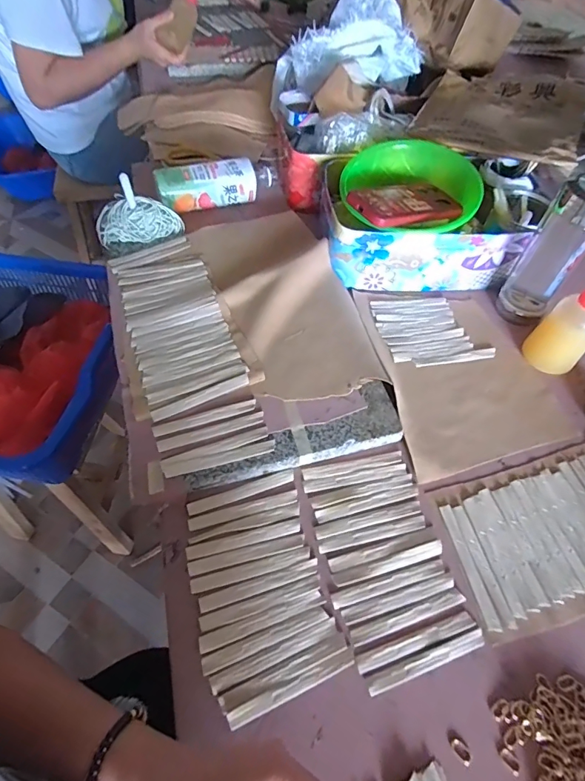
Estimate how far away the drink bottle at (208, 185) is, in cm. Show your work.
Endpoints: (157, 192), (278, 177)
True size ≈ 20.4 cm
Apparent size = √((278 - 157)² + (192 - 177)²) = 122 px
Focal length ≈ 420 px
Depth = focal length × true size / apparent size = 420 × 20.4 / 122 = 70.2 cm
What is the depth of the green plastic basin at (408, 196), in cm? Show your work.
Endpoints: (339, 181), (484, 189)
True size ≈ 21.1 cm
Apparent size = √((484 - 339)² + (189 - 181)²) = 145 px
Depth = focal length × true size / apparent size = 420 × 21.1 / 145 = 61.1 cm
